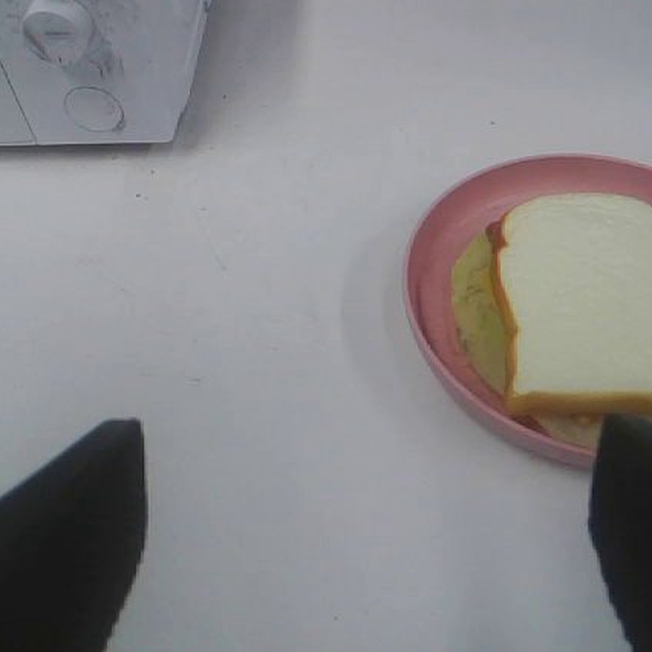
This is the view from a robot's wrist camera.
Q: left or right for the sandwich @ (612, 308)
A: right
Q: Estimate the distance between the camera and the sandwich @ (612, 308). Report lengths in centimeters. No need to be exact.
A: about 38 cm
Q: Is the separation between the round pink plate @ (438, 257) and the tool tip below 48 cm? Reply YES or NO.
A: YES
